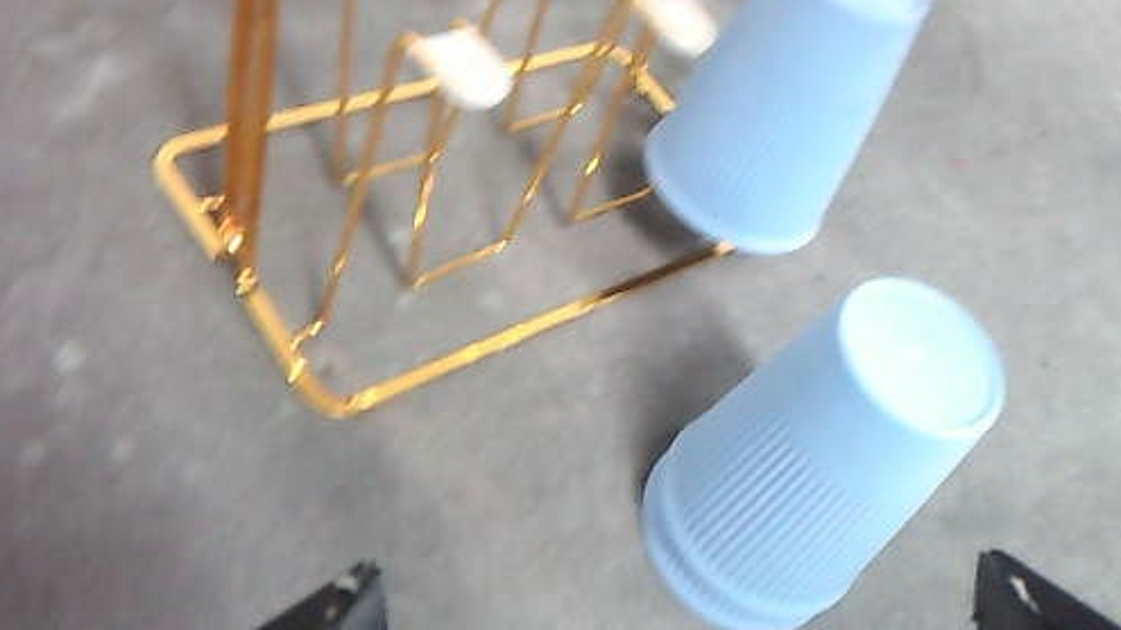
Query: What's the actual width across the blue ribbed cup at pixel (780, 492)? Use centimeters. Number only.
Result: 6.7
